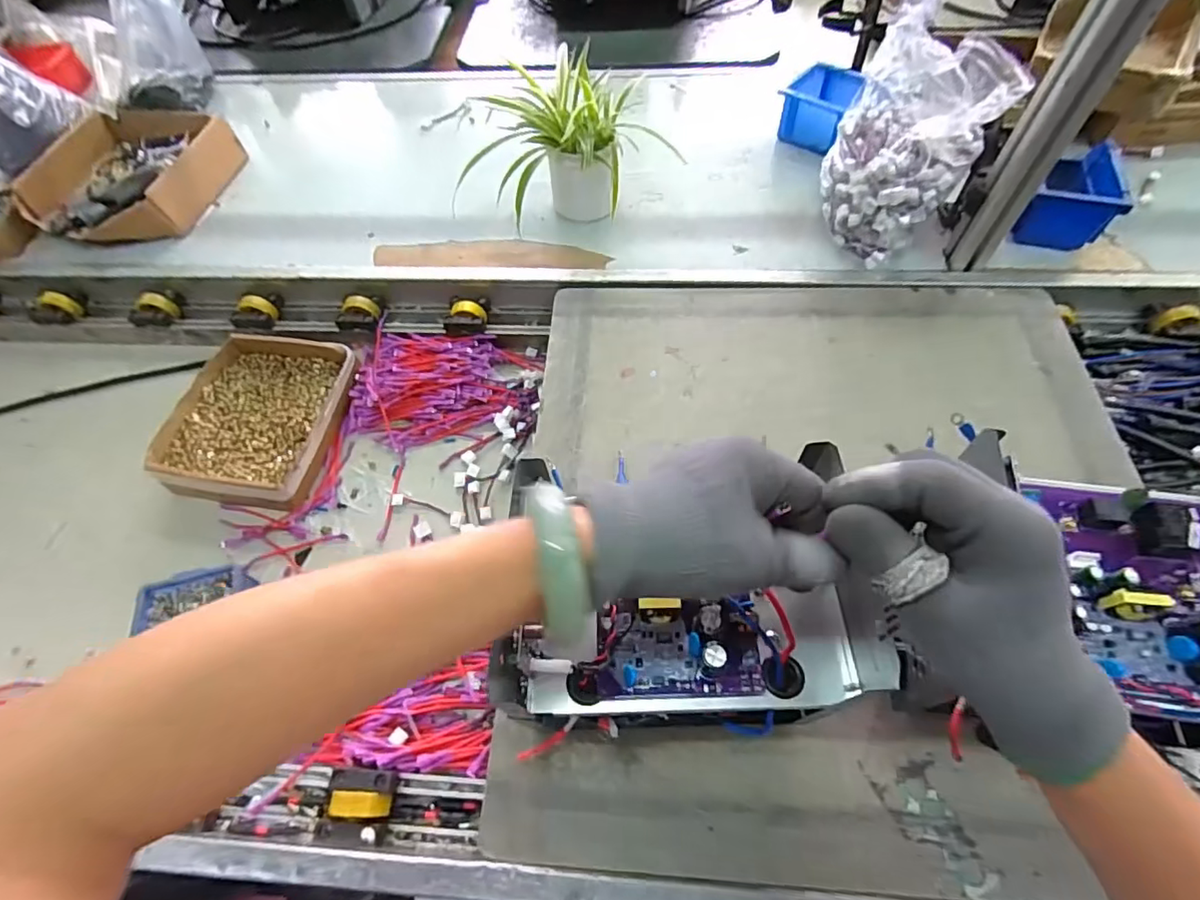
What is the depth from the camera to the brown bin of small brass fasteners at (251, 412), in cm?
70.5
